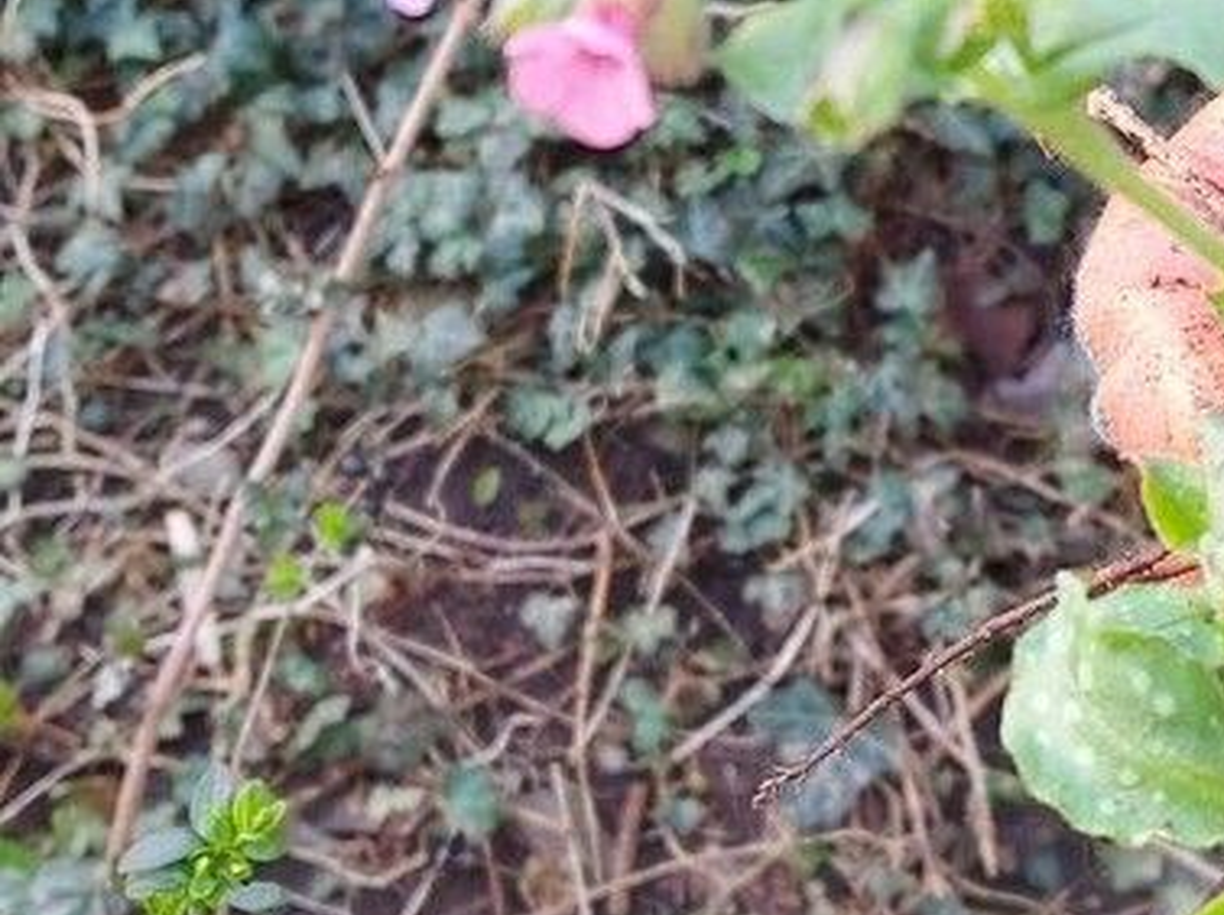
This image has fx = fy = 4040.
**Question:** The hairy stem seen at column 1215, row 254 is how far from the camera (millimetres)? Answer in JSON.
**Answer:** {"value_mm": 495}

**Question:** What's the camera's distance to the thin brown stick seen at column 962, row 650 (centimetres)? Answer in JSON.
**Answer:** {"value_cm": 62.6}

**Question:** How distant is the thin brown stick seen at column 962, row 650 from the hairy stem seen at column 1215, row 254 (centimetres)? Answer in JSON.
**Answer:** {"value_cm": 14.5}

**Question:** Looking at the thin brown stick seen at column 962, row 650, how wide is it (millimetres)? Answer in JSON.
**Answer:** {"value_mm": 3}

